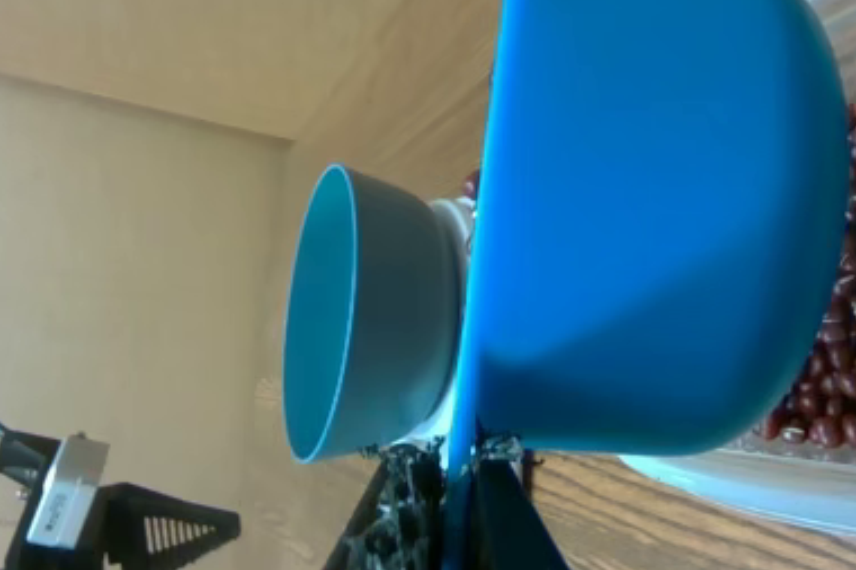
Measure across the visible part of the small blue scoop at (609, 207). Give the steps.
Physical size ≈ 4.8 cm
Edges: (481, 191), (839, 236)
Size in the image = sqrt((839 - 481)^2 + (236 - 191)^2) = 361 px
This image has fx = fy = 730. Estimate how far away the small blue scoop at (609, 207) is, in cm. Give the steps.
Depth = focal length * physical size / size in the image = 730 * 4.8 / 361 = 9.7 cm
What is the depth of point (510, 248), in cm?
9.2
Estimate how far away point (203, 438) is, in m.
1.168
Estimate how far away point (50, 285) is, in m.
1.136
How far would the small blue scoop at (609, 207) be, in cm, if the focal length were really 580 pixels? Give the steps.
Depth = focal length * physical size / size in the image = 580 * 4.8 / 361 = 7.7 cm
